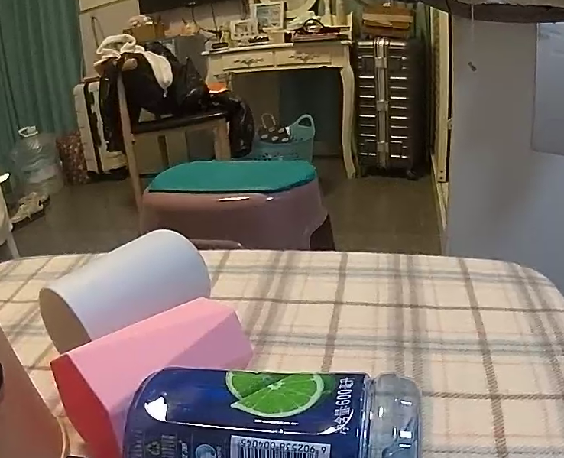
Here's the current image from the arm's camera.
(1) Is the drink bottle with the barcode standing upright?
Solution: No, it's lying on its side.
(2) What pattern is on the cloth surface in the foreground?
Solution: Plaid
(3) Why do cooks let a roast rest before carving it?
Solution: Resting helps the meat hold on to its juices when it is cut.
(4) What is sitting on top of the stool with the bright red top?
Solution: The stool's top is teal green, not red, and nothing is sitting on it.
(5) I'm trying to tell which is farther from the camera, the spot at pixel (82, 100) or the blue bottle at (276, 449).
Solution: The spot at pixel (82, 100)
